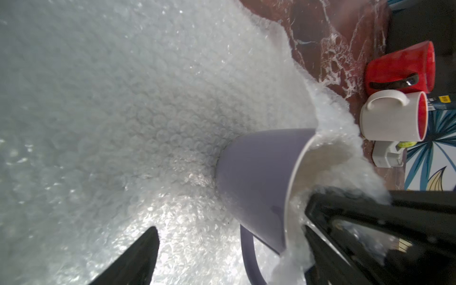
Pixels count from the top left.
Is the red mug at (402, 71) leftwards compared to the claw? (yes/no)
no
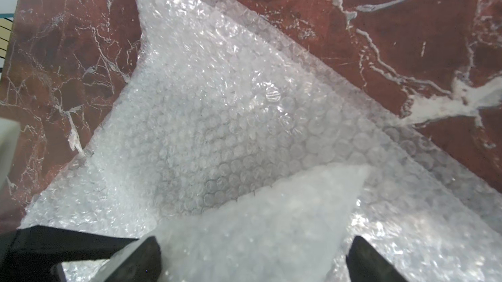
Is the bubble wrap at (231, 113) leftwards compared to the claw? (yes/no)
yes
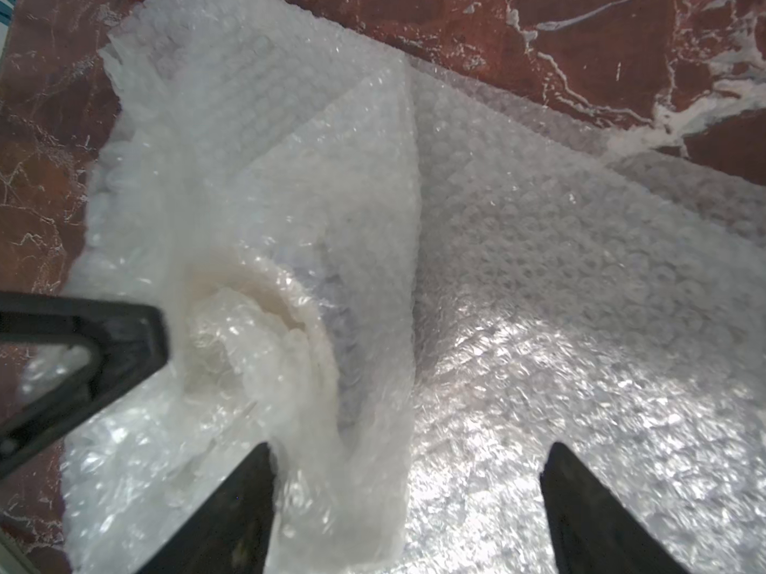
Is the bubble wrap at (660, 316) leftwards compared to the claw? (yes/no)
no
